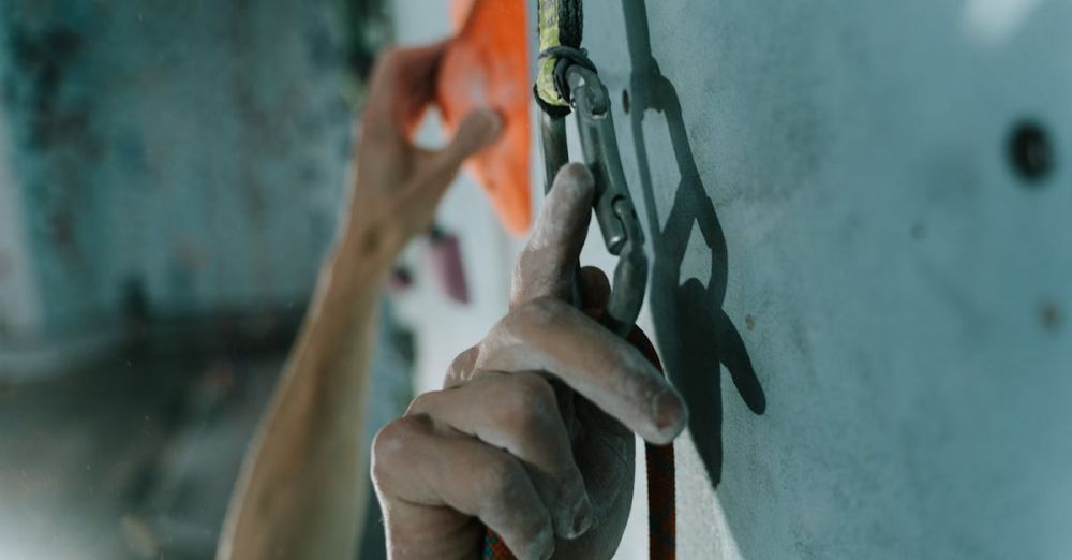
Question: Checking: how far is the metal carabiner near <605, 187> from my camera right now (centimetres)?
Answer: Roughly 31.2 centimetres.

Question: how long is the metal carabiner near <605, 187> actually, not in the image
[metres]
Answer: About 0.095 metres.

